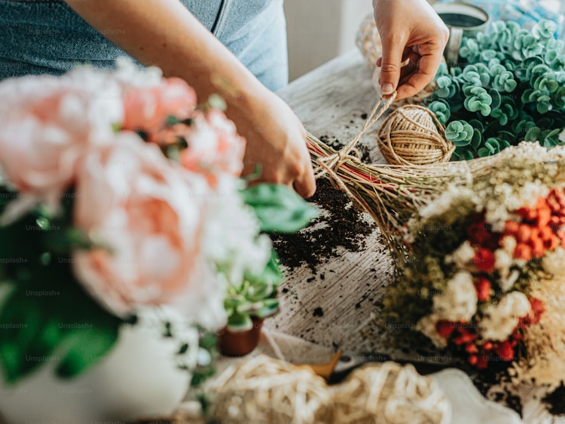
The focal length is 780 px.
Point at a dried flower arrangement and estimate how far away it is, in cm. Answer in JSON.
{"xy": [508, 270], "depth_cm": 68.4}
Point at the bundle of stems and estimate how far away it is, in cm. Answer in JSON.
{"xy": [390, 181], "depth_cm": 84.6}
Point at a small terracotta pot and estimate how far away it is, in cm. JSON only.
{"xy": [240, 340], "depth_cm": 72.2}
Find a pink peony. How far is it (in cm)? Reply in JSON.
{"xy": [140, 228], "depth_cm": 52.2}
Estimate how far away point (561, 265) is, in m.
0.681
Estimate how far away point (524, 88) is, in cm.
99.6
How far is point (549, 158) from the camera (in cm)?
74.2
